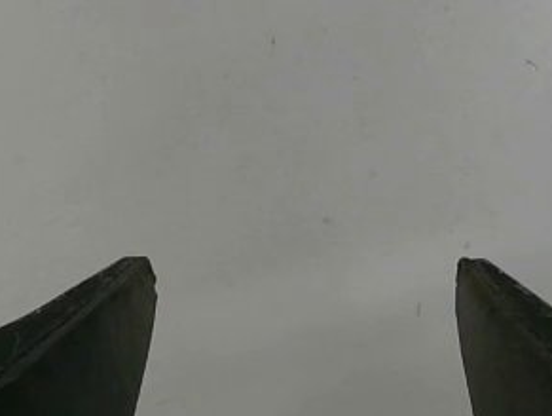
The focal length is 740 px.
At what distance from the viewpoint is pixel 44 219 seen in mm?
327

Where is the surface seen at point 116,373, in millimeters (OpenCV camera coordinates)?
(-27, 28, 130)

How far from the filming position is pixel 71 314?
0.114 meters

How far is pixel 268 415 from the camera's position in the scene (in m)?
0.292

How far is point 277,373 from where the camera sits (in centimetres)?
28.8

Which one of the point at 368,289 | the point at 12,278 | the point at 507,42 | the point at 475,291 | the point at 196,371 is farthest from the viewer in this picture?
the point at 12,278

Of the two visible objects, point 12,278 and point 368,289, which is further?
point 12,278

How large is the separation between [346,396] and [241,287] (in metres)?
0.057

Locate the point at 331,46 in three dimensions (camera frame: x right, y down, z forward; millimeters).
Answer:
(20, -58, 263)

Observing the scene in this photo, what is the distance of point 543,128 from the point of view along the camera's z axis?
236 mm

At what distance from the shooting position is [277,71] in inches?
10.75

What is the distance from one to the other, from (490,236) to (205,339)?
12.1 centimetres

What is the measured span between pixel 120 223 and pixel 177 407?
0.079m

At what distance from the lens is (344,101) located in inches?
10.38

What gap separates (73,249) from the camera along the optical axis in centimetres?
32.2

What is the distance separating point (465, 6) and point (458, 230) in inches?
2.97

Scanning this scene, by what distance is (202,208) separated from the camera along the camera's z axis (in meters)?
0.293

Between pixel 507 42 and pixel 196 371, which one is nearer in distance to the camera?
pixel 507 42

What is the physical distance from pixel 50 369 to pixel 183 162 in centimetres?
19.9

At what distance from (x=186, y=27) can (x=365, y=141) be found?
0.084 m

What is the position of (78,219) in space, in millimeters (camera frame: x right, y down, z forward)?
(-83, 5, 319)

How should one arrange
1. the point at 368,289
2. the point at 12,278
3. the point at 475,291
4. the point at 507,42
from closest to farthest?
the point at 475,291, the point at 507,42, the point at 368,289, the point at 12,278

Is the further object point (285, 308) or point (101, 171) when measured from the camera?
point (101, 171)
